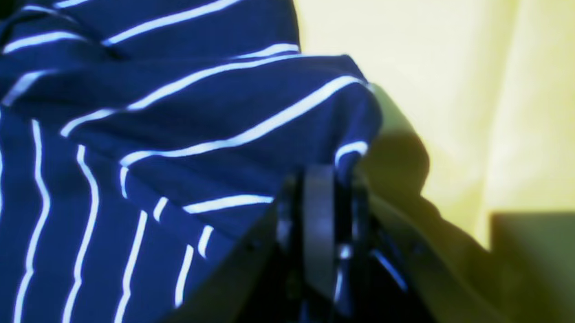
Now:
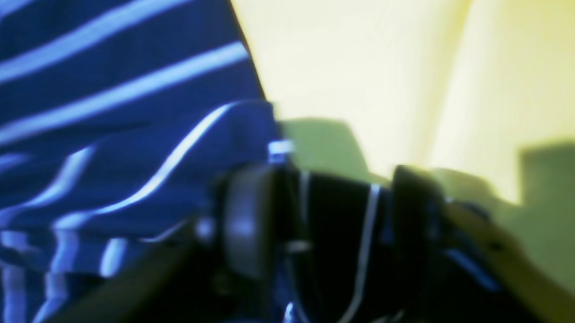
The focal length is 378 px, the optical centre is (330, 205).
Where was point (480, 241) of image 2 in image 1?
on the gripper
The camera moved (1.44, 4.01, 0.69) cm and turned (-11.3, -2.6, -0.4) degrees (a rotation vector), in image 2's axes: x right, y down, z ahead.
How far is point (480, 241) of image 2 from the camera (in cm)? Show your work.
Match in image 1: it moves with the camera, so can't triangulate
Estimated depth ≈ 8.2 cm
